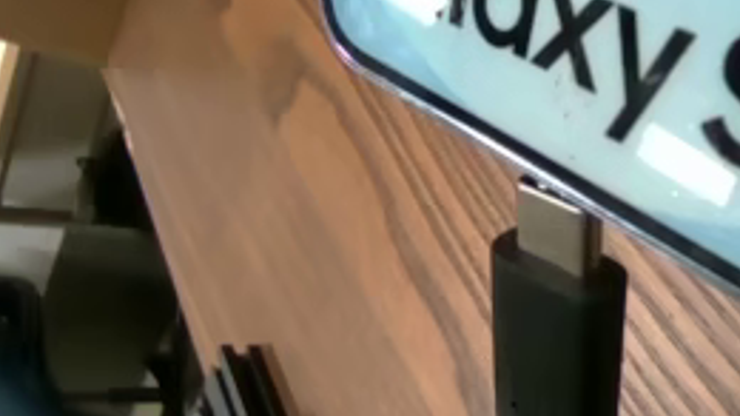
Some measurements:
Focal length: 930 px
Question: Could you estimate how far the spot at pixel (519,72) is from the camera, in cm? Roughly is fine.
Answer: 8cm

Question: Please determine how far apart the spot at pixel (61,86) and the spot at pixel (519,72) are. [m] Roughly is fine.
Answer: 2.40m

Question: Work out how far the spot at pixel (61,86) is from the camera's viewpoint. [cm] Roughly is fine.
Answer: 235cm

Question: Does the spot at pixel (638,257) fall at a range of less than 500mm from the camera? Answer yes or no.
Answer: yes

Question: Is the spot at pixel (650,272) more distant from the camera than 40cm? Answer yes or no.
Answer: no

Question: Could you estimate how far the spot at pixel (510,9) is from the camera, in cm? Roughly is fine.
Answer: 8cm

